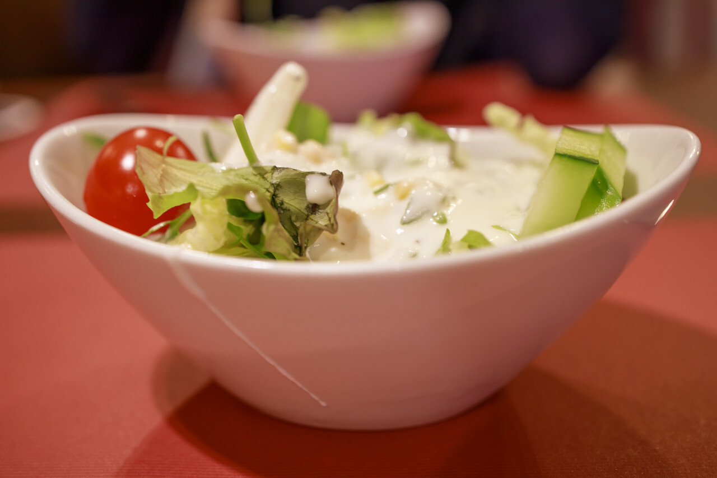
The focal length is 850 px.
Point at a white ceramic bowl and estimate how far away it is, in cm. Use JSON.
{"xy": [366, 305], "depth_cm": 16.5}
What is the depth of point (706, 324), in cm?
24.4
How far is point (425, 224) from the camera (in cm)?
20.6
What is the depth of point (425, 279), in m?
0.16
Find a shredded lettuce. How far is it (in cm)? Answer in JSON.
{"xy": [520, 126], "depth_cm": 27.6}
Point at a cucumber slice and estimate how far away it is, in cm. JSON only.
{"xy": [563, 182], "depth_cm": 19.9}
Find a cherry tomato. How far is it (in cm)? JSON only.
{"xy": [124, 181], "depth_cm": 22.0}
